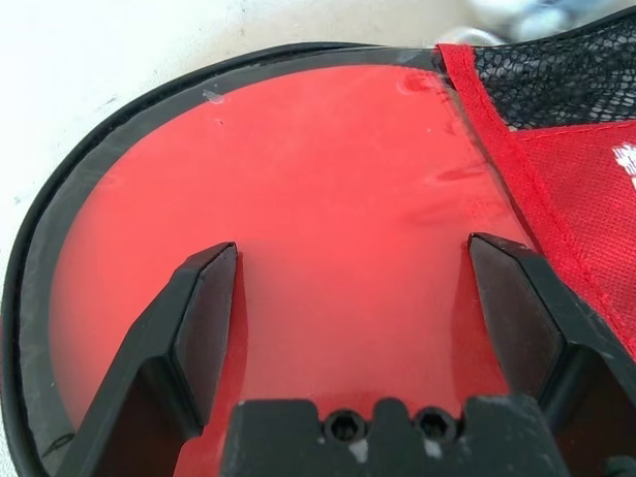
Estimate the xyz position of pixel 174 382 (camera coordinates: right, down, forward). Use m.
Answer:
(-0.028, 0.028, 0.080)

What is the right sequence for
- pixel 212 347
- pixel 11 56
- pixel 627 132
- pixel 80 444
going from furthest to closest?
pixel 11 56 → pixel 627 132 → pixel 212 347 → pixel 80 444

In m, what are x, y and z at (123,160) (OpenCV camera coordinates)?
(-0.069, -0.028, 0.146)

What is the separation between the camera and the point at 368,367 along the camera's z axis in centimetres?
11.2

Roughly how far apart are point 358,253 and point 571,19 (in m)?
0.17

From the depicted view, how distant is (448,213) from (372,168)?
30mm

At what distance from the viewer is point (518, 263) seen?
9.4 cm

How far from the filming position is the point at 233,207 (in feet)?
0.45

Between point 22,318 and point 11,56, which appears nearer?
point 22,318

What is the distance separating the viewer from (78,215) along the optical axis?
137 mm

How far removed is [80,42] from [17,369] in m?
0.15

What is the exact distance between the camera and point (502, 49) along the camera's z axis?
15.6 cm

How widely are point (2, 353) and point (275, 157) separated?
99 mm

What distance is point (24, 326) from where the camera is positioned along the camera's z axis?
0.12m

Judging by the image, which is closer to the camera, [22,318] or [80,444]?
[80,444]

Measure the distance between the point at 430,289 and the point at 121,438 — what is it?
8.6 centimetres

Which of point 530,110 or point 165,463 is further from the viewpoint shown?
point 530,110

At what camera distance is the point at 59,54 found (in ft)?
0.61

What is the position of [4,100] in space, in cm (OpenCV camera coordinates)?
(-13.1, -5.8, 17.1)

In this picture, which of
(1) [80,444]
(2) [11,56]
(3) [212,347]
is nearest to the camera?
(1) [80,444]

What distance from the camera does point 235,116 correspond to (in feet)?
0.50

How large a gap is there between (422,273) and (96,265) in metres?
0.10

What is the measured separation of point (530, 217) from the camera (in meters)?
0.13
